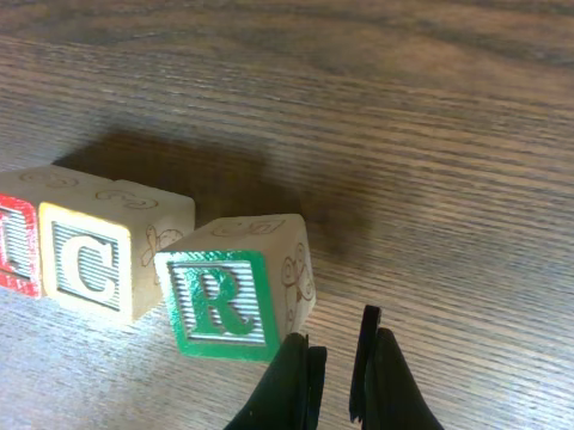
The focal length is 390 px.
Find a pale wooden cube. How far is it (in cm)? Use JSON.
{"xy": [111, 222], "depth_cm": 9.8}
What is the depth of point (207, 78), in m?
0.110
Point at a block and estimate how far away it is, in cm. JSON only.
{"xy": [234, 270], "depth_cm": 9.1}
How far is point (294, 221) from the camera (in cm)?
10.9
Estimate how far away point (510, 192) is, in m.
0.097
